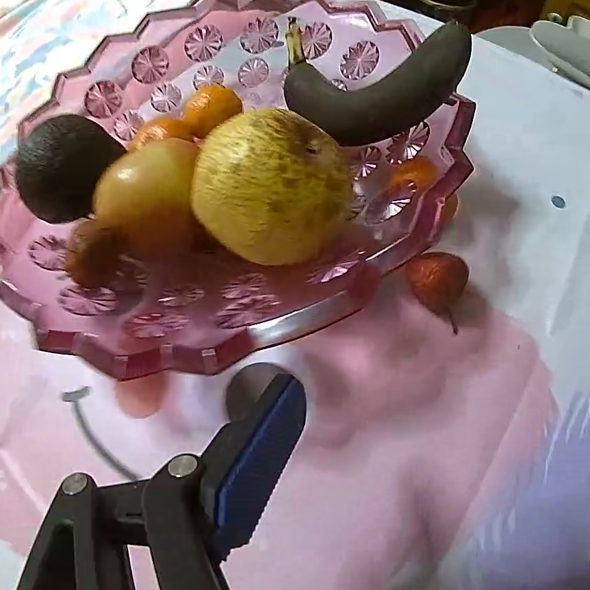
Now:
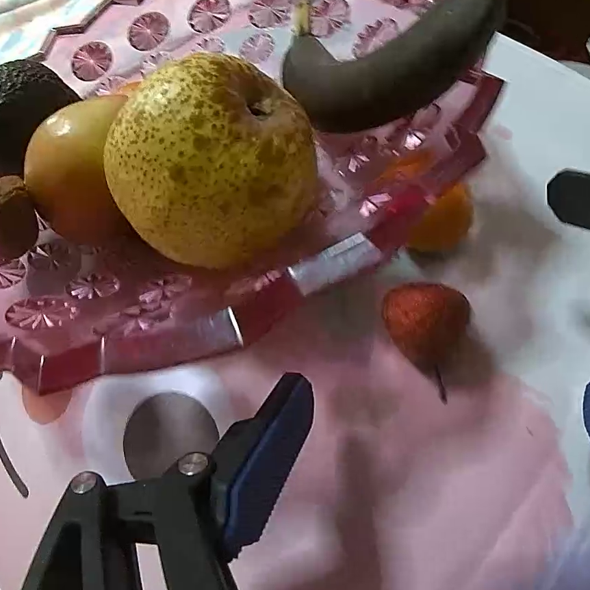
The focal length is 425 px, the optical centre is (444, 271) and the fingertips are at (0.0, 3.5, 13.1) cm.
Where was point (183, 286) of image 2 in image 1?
[261, 282]
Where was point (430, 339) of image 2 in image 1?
[444, 291]
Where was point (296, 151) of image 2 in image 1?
[346, 178]
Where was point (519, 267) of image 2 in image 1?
[494, 231]
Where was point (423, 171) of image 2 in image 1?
[431, 182]
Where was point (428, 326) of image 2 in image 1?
[442, 284]
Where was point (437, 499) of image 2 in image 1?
[462, 400]
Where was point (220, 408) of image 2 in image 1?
[299, 366]
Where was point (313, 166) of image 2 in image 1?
[350, 183]
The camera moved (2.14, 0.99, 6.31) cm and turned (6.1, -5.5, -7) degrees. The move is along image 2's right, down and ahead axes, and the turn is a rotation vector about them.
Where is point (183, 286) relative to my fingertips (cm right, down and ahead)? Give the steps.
Same point in image 1: (261, 282)
Lens distortion: too large to triangulate
Depth by eye ≈ 11.9 cm
Right of the camera ≈ -8.5 cm
Down from the camera ≈ 0.5 cm
Offset = (right, down, depth) - fingertips = (-8.5, 0.5, 11.9) - (0.0, 3.5, 13.1) = (-8.5, -3.0, -1.2) cm
Is that point where the fingertips would close? no
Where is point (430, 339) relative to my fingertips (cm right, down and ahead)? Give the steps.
Same point in image 1: (444, 291)
Lens distortion: small
With the camera's turn undone = (444, 291) rotated by (-6.1, 5.5, 7) degrees = (480, 339)
Parallax in x = 480 - 430 = 50 px
Pixels from centre = 480 - 444 = 36 px
Depth = (focal length * move right - pixels from centre * move ahead) / parallax = (425 * 2.14 - 36 * 6.31) / 50 = (909.5 - 227.16) / 50 = 682.34 / 50 = 13.6 cm
Right of the camera = (x - centre x) * depth / focal length = (430 - 444) * 13.6 / 425 = -0.4 cm
Down from the camera = (y - centre y) * depth / focal length = (339 - 271) * 13.6 / 425 = 2.2 cm
Offset = (right, down, depth) - fingertips = (-0.4, 2.2, 13.6) - (0.0, 3.5, 13.1) = (-0.4, -1.3, 0.5) cm
Is that point where the fingertips would close? maybe
